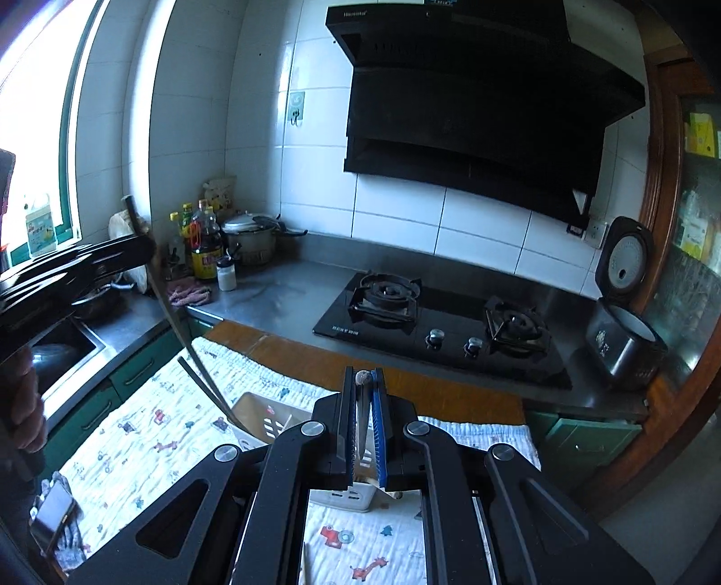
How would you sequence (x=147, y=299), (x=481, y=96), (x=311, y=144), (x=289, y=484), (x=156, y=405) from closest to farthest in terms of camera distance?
(x=289, y=484), (x=156, y=405), (x=481, y=96), (x=147, y=299), (x=311, y=144)

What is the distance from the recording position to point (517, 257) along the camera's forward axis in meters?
0.92

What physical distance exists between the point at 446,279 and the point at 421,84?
71.1 centimetres

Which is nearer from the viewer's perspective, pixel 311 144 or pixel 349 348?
pixel 349 348

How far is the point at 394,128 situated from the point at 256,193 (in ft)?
2.19

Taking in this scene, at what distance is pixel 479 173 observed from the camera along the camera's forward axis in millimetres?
779

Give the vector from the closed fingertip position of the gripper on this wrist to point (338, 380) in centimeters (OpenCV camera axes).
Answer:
(-4.4, 11.9, 43.6)

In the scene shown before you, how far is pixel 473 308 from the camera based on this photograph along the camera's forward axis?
915mm

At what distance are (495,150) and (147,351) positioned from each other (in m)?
1.23

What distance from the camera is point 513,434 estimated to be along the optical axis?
0.45 meters

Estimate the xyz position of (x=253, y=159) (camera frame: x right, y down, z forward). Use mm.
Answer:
(-458, -644, 1025)

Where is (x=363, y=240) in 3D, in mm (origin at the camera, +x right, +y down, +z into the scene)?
(17, -253, 1051)

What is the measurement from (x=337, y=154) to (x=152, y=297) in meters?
0.86

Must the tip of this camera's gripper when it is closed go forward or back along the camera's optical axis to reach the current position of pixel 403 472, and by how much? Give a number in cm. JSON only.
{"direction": "back", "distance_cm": 6.7}

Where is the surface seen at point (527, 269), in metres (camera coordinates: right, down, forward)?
(0.649, -0.144, 0.921)

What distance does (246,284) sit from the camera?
0.92 m

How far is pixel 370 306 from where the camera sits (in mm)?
828

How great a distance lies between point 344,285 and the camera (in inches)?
38.21

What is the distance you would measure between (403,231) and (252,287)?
0.59 meters

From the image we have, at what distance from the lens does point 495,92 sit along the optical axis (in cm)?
59.5

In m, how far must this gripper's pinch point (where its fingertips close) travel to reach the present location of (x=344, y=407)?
0.04

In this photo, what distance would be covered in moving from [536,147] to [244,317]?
1.05 meters

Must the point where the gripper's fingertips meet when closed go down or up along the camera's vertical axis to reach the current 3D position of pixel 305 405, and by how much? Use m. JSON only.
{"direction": "down", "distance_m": 0.148}

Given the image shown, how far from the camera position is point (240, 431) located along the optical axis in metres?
0.27

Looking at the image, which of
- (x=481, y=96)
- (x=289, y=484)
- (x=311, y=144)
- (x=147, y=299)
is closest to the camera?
(x=289, y=484)

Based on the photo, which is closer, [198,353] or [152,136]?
[198,353]

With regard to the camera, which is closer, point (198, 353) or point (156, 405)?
point (156, 405)
